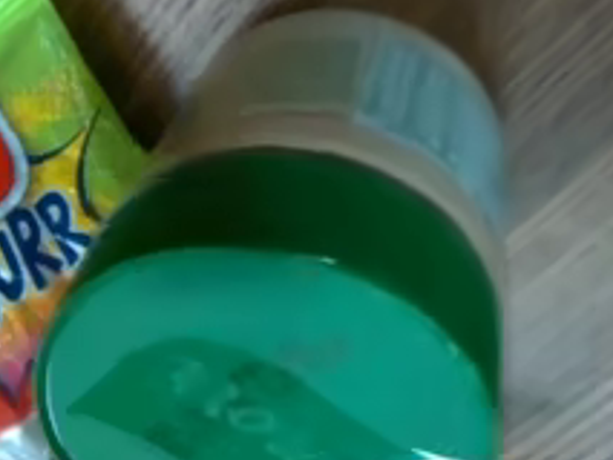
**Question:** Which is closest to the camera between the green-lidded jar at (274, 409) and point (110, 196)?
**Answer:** the green-lidded jar at (274, 409)

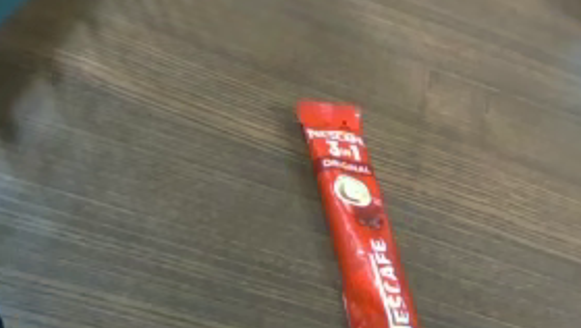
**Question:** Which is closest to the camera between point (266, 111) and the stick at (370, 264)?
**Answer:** the stick at (370, 264)

